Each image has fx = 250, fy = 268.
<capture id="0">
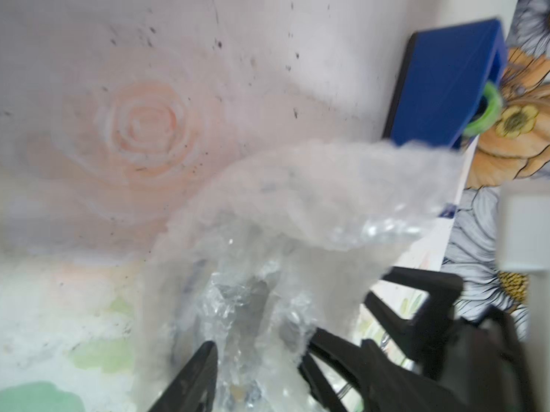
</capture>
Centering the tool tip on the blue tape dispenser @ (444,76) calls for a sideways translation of 0.122 meters to the right.
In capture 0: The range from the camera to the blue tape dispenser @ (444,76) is 0.199 meters.
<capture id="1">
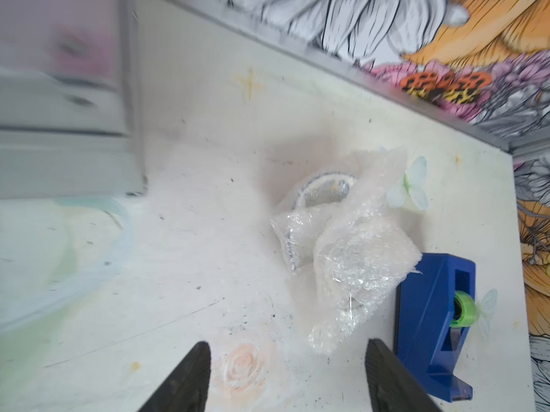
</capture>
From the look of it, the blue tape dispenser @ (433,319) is 0.277 meters from the camera.
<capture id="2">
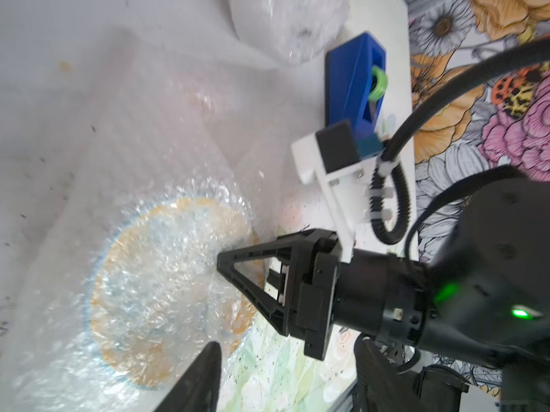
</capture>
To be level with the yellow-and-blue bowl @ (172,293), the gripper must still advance 0.081 meters.
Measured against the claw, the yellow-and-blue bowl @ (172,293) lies left.
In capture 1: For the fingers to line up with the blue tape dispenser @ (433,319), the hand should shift 0.157 meters to the right.
